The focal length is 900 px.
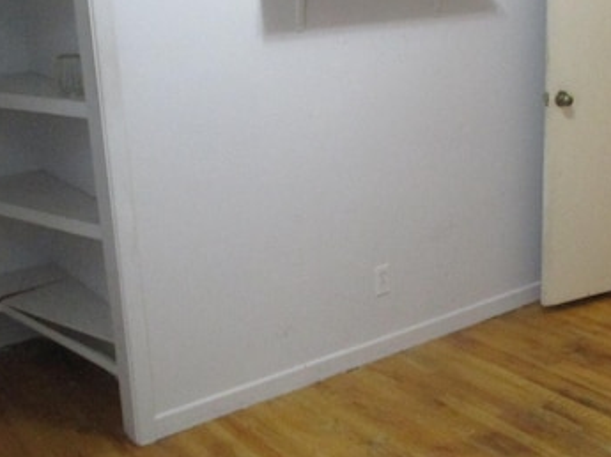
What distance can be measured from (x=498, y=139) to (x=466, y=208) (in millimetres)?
315

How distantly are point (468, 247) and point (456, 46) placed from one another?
82cm

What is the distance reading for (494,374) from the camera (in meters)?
3.32

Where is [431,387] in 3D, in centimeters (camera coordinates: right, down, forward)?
(45, 57, 326)

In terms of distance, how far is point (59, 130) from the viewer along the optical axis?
357 cm

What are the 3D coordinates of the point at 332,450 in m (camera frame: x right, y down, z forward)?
(0.09, 0.70, 2.89)

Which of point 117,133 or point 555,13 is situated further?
point 555,13

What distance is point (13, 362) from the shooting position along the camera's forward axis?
368 cm

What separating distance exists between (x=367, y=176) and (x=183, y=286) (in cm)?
80

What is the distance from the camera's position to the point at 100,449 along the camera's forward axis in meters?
2.98

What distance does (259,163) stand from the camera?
3.02 meters

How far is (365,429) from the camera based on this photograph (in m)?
3.00

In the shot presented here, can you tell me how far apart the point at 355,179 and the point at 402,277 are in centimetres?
48

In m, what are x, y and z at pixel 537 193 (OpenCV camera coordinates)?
(1.00, -0.15, 3.84)

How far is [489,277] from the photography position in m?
3.78

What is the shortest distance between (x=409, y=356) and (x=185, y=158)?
1.24 metres

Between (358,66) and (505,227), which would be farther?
(505,227)

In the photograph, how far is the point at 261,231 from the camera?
3.09 meters

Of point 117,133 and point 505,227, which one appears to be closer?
point 117,133

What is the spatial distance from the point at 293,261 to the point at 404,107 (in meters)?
0.71

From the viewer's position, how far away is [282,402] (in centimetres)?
321
